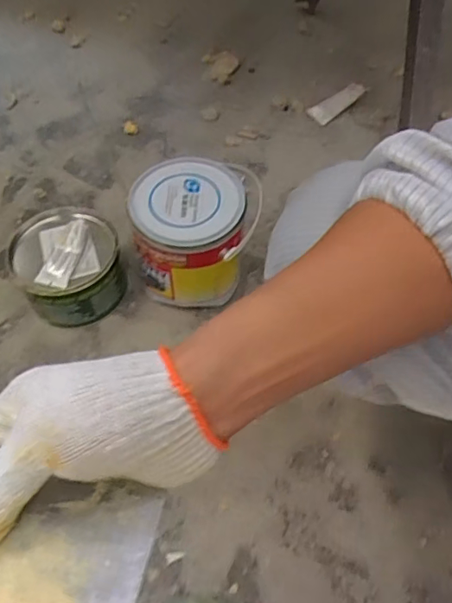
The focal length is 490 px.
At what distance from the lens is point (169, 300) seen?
73.6 cm

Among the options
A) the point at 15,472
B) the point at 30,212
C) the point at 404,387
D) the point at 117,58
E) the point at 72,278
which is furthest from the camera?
the point at 117,58

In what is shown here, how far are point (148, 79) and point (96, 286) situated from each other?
1.988ft

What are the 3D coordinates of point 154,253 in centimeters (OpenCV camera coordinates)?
(-9.3, -6.3, 63.7)

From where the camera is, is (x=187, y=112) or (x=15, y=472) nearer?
(x=15, y=472)

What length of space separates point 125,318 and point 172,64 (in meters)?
0.612

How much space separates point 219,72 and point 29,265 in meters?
0.697

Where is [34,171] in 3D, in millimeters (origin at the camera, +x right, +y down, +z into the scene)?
(-357, -242, 903)

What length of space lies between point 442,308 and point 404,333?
25mm

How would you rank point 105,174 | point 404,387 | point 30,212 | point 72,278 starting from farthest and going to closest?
point 105,174
point 30,212
point 72,278
point 404,387

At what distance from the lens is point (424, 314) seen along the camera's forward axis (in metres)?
0.274

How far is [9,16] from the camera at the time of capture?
3.813ft

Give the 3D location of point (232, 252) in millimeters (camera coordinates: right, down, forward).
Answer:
(9, -64, 647)

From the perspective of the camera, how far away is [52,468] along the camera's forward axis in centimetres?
21.6

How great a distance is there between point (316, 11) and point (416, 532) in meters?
1.161

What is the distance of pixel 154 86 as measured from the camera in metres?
1.067

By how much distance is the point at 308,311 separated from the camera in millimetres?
258

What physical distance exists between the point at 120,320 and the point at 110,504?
508 millimetres

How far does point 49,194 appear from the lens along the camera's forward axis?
0.872m

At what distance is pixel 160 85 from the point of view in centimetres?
105.7

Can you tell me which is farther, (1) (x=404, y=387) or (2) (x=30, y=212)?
(2) (x=30, y=212)

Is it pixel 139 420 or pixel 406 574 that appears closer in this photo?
pixel 139 420

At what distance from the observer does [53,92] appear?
3.251ft
